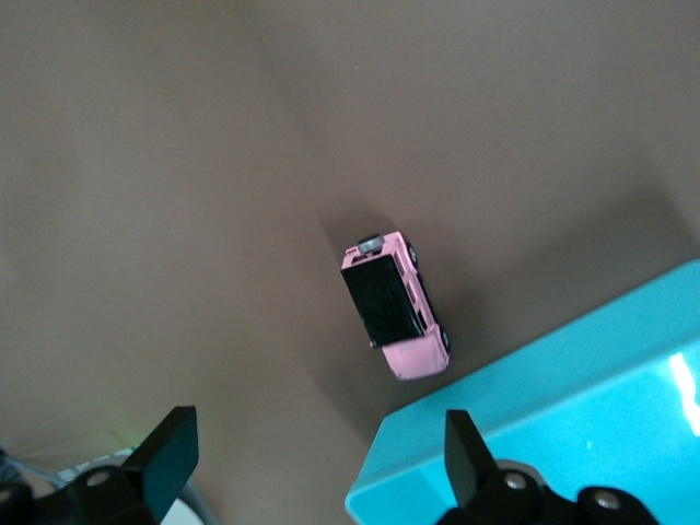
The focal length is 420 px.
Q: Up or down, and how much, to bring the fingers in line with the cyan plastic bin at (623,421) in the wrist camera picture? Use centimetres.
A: Down 9.4 centimeters.
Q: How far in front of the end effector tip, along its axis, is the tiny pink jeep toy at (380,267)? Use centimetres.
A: Approx. 15.8 centimeters.
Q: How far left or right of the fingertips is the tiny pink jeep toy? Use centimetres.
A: Right 3.3 centimeters.
